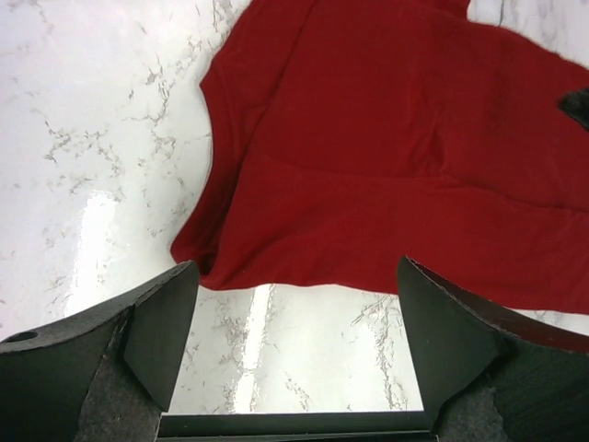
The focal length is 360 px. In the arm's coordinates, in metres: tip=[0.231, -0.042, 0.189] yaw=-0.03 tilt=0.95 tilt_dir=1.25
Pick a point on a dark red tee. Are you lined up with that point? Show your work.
Dark red tee: at (385, 131)
Spot straight below the gripper: (227, 249)
Gap right in the picture: about 0.167 m
Gap up in the picture: about 0.117 m
Picture right, in the arm's axes = (cos(yaw), sin(yaw)) = (cos(-0.03), sin(-0.03)) = (1.000, -0.030)
Picture up, in the arm's axes = (-sin(yaw), cos(yaw)) = (0.030, 1.000)
Move = gap right * picture right + gap up * picture up = 0.167 * (1.000, -0.030) + 0.117 * (0.030, 1.000) = (0.171, 0.112) m
Goal = tip + move = (0.231, -0.042) + (0.171, 0.112) = (0.402, 0.070) m
Distance to move = sqrt(0.171^2 + 0.112^2) = 0.204 m
Lined up (within 0.02 m)? 0.204 >= 0.02, so no
